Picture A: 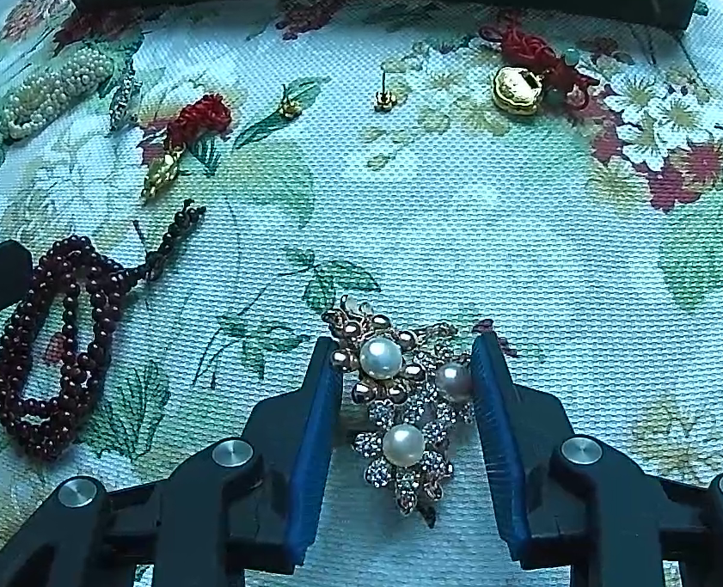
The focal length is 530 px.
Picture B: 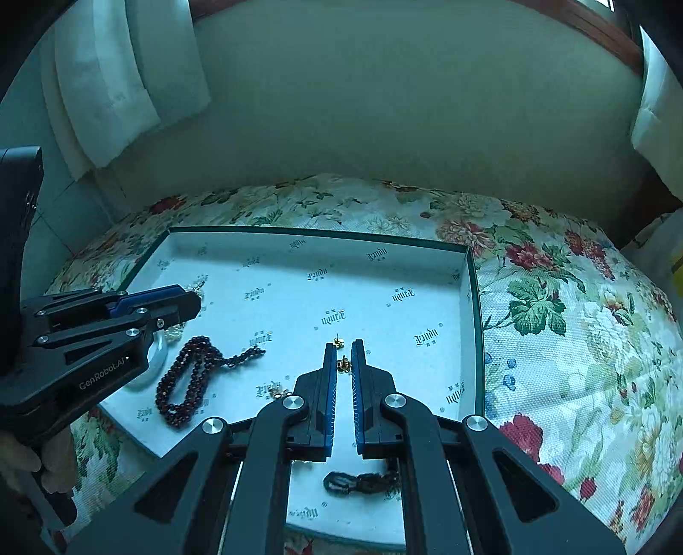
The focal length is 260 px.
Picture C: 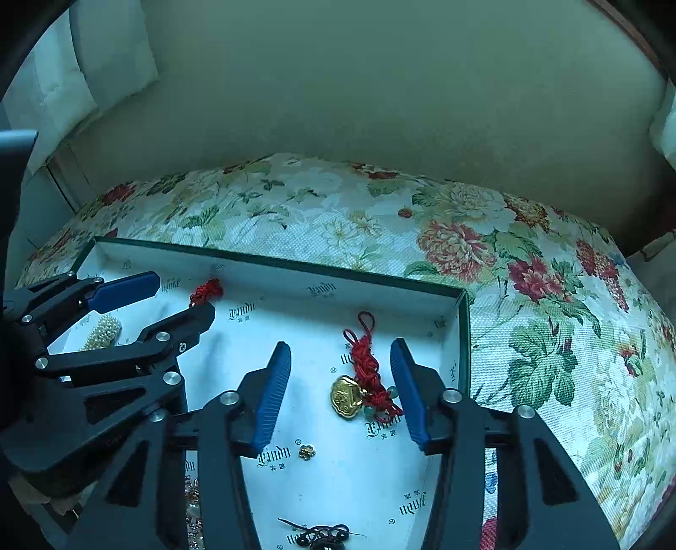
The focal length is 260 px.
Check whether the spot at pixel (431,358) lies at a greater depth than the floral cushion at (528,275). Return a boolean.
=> false
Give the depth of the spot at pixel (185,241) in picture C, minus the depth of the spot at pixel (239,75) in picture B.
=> -9.7 cm
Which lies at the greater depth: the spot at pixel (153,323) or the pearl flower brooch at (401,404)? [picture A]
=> the spot at pixel (153,323)
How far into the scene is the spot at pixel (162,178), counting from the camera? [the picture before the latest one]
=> 45.5 cm
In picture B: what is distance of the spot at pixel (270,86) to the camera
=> 32.1 cm
